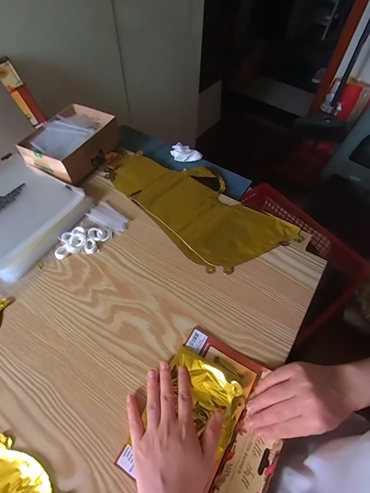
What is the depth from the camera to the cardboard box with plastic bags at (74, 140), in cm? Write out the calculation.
Edges: (40, 170), (112, 115)
Actual size across the line of sight ≈ 20.1 cm
Apparent size = √((112 − 40)² + (170 − 115)²) = 91 px
Focal length ≈ 260 px
Depth = focal length × actual size ÷ apparent size = 260 × 20.1 ÷ 91 = 57.4 cm
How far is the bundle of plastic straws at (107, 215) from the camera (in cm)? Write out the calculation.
Edges: (93, 206), (124, 231)
Actual size across the line of sight ≈ 7.8 cm
Apparent size = √((124 − 93)² + (231 − 206)²) = 40 px
Depth = focal length × actual size ÷ apparent size = 260 × 7.8 ÷ 40 = 50.7 cm
